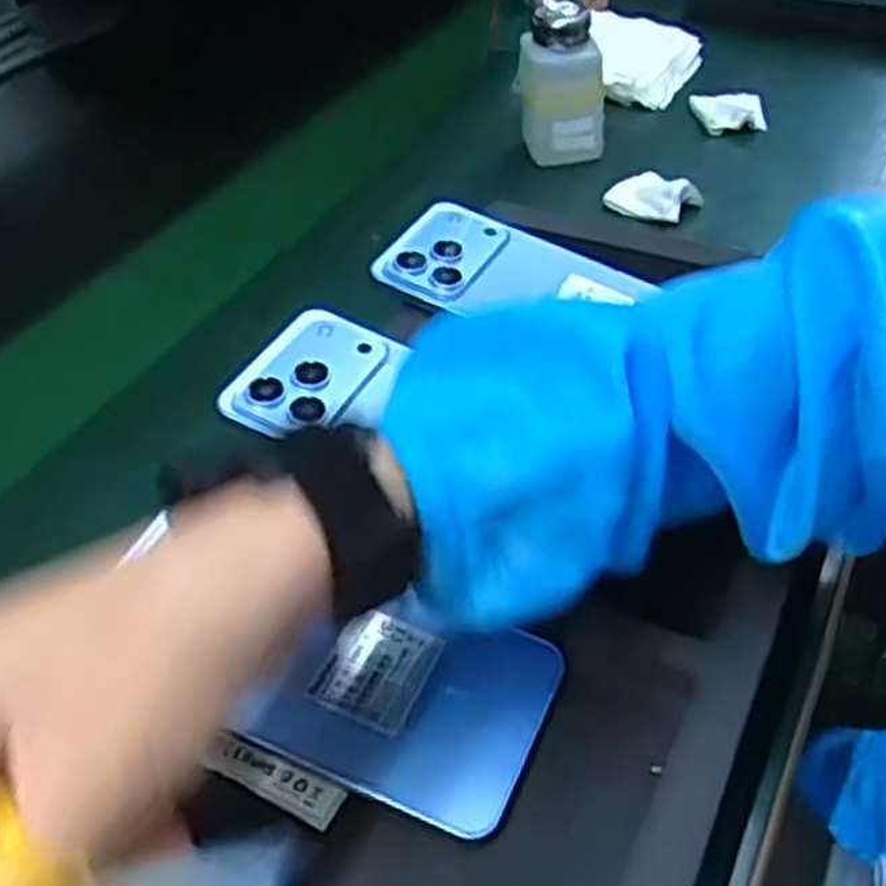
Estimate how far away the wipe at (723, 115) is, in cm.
75.0
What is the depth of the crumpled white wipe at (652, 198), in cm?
65.3
